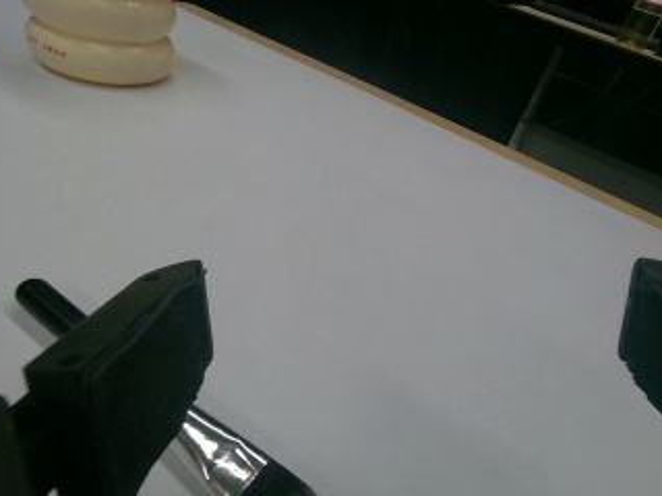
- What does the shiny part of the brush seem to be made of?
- Silvery metal
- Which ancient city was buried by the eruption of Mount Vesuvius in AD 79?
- The Roman city of Pompeii was buried by that eruption.
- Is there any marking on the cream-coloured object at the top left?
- Yes, there is some small, dark lettering on the side of its lower ring.
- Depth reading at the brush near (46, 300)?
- 17.6 cm
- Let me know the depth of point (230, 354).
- 18.5 cm
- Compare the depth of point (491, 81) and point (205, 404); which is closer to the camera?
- point (205, 404)
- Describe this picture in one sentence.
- Two dark gripper fingers are held over a pale tabletop where a black-handled brush lies, with a cream-coloured rounded object near the far edge.
